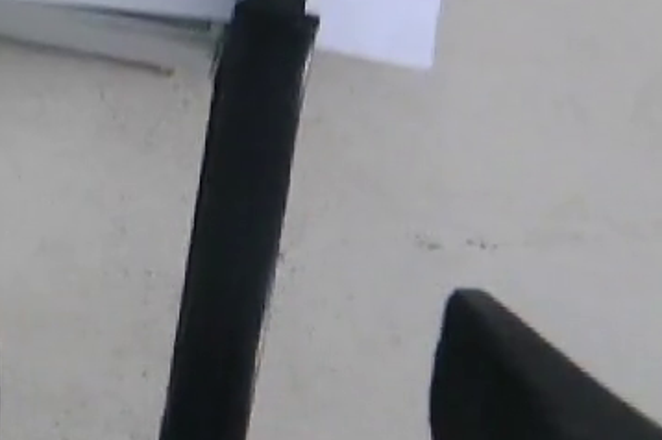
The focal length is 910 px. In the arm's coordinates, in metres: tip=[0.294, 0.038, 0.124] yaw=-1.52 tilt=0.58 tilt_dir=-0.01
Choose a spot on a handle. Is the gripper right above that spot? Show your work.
Handle: at (245, 171)
Spot straight below the gripper: (198, 340)
Gap right in the picture ~ 0.009 m
Gap up in the picture ~ 0.036 m
Picture right, in the arm's axes = (cos(yaw), sin(yaw)) = (cos(-1.52), sin(-1.52)) = (0.051, -0.999)
Picture up, in the arm's axes = (-sin(yaw), cos(yaw)) = (0.999, 0.051)
Move = gap right * picture right + gap up * picture up = 0.009 * (0.051, -0.999) + 0.036 * (0.999, 0.051) = (0.036, -0.007) m
Target = tip + move = (0.294, 0.038) + (0.036, -0.007) = (0.330, 0.031) m
Length of the move = sqrt(0.036**2 + (-0.007)**2) = 0.037 m
Lined up (within 0.02 m)? 0.037 >= 0.02, so no
